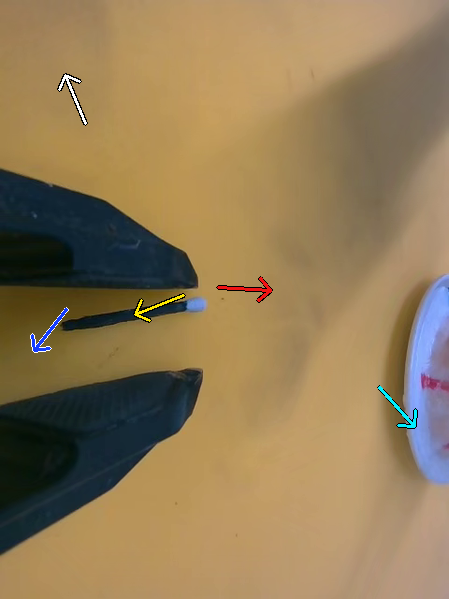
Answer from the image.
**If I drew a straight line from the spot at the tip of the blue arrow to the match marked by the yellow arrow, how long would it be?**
2.5 centimeters

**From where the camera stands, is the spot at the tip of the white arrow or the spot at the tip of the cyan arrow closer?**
the spot at the tip of the white arrow

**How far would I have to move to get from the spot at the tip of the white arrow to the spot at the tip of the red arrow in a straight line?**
8.4 centimeters

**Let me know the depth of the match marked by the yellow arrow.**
9.4 centimeters

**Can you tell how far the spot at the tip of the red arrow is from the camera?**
12.8 centimeters

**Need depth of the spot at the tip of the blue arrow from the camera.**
7.9 centimeters

